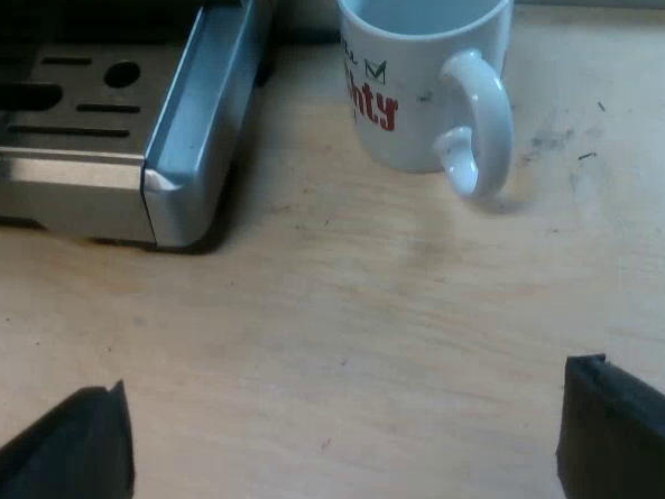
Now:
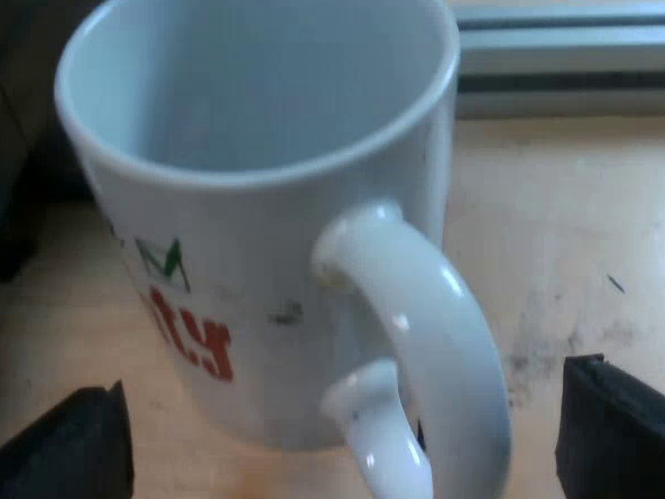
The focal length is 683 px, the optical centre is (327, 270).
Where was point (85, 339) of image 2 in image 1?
[308, 117]
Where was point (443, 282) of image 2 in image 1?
[494, 84]
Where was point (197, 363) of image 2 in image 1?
[377, 122]
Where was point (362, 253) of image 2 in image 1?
[462, 69]
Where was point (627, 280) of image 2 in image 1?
[608, 105]
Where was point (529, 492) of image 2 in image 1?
[528, 200]
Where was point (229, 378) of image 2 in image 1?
[392, 129]
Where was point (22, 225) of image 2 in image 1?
[267, 53]
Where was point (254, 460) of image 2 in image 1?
[395, 178]
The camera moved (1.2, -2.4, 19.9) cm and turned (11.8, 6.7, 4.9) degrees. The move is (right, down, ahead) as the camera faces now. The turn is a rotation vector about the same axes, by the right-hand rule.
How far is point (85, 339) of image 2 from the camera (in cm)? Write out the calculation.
Match in image 1: (308, 117)
Lens distortion: small
With the camera's turn undone = (308, 117) rotated by (-11.8, -6.7, -4.9) degrees = (222, 265)
Parallax in x = 222 - 85 = 137 px
Pixels from centre = 222 - 327 = -105 px
Depth = (focal length × move right - pixels from centre × move ahead) / parallax = (683 × 1.2 - (-105) × 19.9) / 137 = (819.6 - (-2089.5)) / 137 = 2909.1 / 137 = 21.2 cm
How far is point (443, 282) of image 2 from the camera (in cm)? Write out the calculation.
Match in image 1: (494, 84)
Lens distortion: small
With the camera's turn undone = (494, 84) rotated by (-11.8, -6.7, -4.9) degrees = (397, 222)
Parallax in y = 222 - 282 = -60 px
Pixels from centre = 222 - 270 = -48 px
Depth = (focal length × move down - pixels from centre × move ahead) / parallax = (683 × (-2.4) - (-48) × 19.9) / (-60) = (-1639.2 - (-955.2)) / (-60) = -684 / (-60) = 11.4 cm
